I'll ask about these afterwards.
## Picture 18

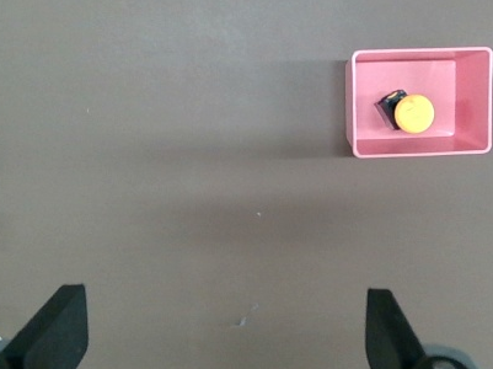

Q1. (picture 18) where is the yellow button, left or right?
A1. Right

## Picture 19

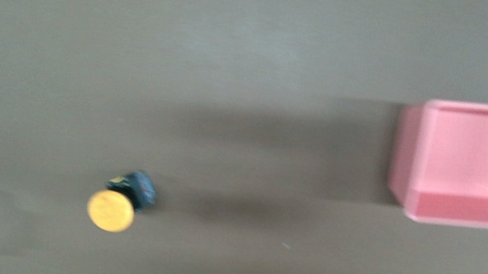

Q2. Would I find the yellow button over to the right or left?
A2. Left

